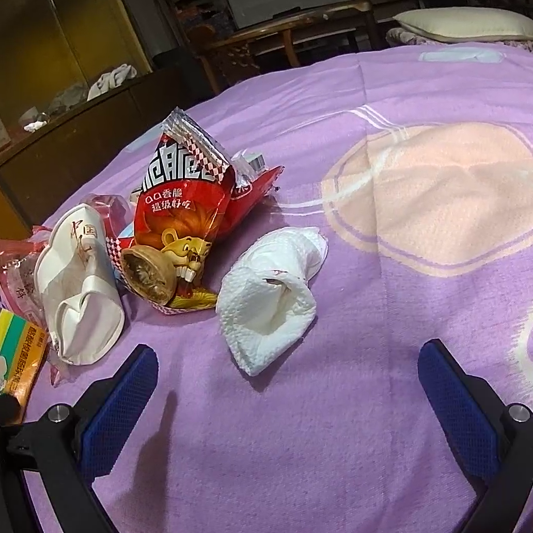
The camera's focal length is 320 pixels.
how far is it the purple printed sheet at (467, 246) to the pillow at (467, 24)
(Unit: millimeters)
1330 mm.
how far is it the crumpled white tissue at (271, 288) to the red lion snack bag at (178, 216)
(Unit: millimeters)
63 mm.
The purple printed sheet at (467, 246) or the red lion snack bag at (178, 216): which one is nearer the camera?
The purple printed sheet.
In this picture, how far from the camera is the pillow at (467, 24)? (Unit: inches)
33.7 in.
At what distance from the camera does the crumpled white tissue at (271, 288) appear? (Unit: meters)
0.119 m.
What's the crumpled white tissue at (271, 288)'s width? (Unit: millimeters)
41 mm.
